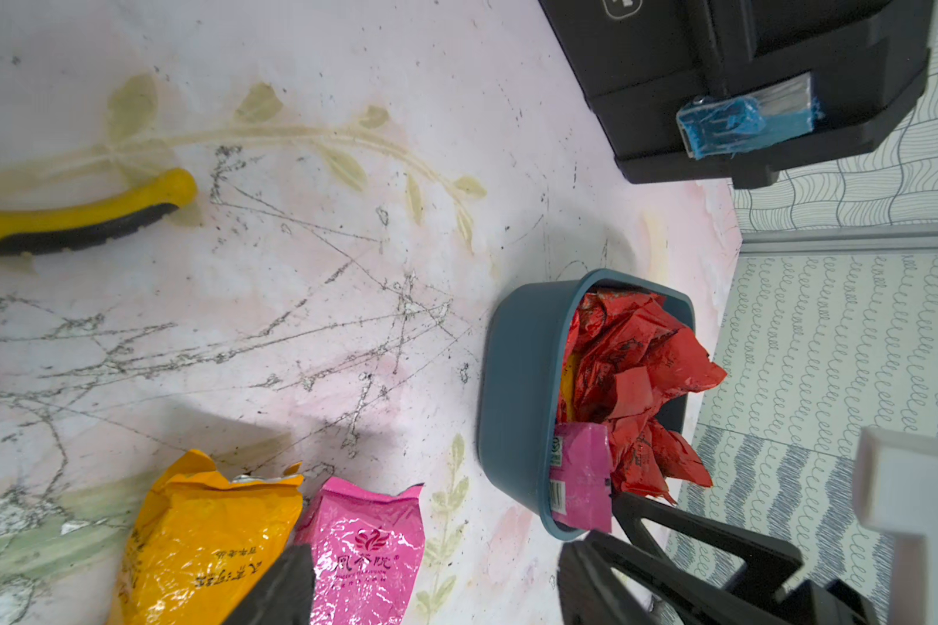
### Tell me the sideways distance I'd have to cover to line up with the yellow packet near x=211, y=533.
left by 3.2 inches

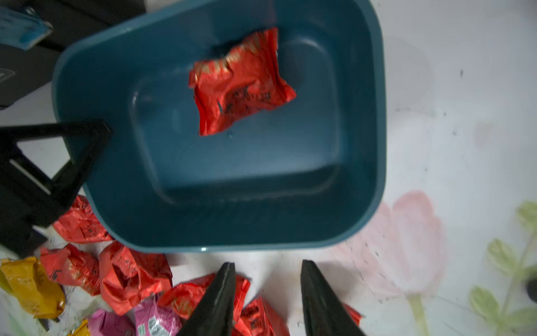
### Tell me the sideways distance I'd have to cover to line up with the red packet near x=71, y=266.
left by 10.6 inches

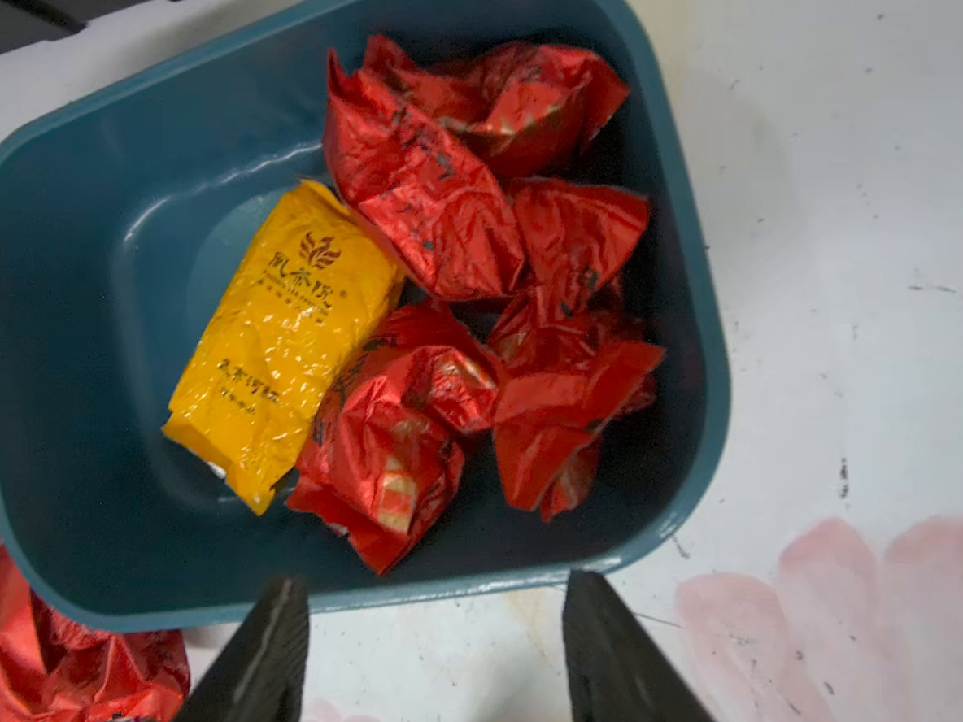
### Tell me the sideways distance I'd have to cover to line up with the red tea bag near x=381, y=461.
left by 0.6 inches

